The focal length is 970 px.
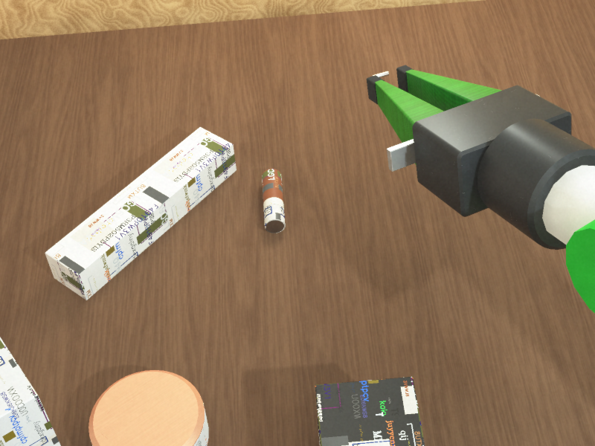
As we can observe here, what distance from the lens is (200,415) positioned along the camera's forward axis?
0.708m

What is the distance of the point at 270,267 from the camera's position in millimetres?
844

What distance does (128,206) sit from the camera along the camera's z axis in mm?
853

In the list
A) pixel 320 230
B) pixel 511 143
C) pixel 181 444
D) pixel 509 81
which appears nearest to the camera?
pixel 511 143

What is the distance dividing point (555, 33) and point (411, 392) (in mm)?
540

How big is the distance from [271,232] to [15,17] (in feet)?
1.516

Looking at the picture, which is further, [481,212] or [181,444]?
[481,212]

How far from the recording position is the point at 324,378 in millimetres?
763

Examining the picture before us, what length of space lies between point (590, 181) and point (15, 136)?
60.7 centimetres

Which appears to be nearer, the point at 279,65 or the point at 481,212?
the point at 481,212

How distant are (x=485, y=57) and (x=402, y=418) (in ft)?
1.643

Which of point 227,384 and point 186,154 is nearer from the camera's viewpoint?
point 227,384

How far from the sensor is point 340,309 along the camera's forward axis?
0.809m

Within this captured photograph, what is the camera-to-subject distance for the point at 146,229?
0.853 meters

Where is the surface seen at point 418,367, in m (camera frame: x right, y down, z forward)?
(0.095, 0.114, 0.766)

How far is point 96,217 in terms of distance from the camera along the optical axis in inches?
33.31

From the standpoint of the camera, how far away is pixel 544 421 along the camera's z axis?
2.388ft

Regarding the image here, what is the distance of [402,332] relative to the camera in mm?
789

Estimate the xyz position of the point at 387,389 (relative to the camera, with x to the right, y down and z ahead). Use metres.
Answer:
(0.061, 0.114, 0.666)

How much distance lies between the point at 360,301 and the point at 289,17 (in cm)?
41.1

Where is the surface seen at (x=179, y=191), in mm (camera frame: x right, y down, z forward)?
(-105, -28, 867)

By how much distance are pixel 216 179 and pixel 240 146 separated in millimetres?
59

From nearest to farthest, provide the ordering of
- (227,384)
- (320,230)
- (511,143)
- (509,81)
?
(511,143)
(227,384)
(320,230)
(509,81)
